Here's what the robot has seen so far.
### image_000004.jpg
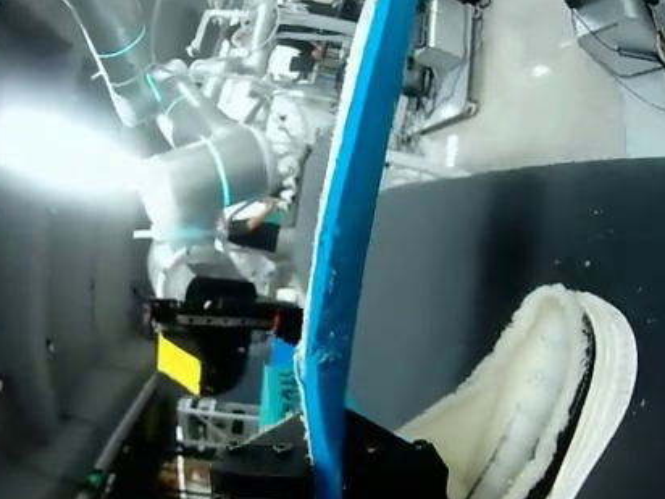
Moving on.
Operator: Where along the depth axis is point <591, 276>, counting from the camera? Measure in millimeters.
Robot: roughly 167 millimetres
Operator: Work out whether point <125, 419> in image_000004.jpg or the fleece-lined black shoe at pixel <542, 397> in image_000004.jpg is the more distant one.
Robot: point <125, 419> in image_000004.jpg
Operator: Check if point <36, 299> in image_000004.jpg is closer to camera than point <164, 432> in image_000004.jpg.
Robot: yes
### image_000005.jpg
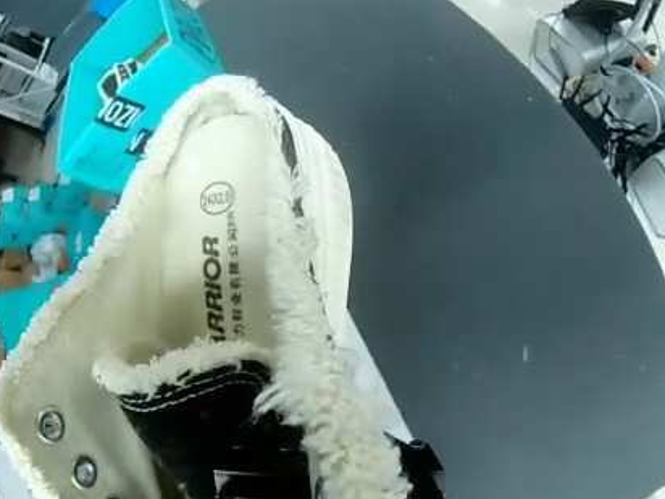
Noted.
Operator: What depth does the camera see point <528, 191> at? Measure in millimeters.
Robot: roughly 326 millimetres
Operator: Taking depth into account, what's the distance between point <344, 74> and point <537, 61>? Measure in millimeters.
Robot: roughly 1000 millimetres
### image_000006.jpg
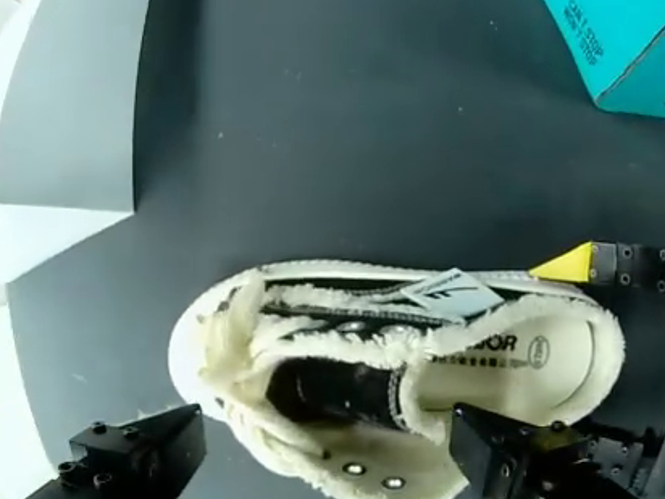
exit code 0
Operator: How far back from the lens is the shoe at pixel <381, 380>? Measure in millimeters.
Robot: roughly 119 millimetres
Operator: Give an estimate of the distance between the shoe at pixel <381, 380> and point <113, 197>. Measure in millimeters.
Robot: roughly 254 millimetres
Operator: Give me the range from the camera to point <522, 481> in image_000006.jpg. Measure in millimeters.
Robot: roughly 55 millimetres
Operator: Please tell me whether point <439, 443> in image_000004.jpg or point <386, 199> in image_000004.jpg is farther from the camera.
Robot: point <386, 199> in image_000004.jpg
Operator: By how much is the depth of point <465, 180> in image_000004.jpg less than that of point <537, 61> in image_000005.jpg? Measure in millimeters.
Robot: 607 millimetres
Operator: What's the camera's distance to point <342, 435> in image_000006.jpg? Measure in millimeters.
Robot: roughly 145 millimetres
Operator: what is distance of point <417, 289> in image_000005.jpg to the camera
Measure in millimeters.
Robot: roughly 348 millimetres
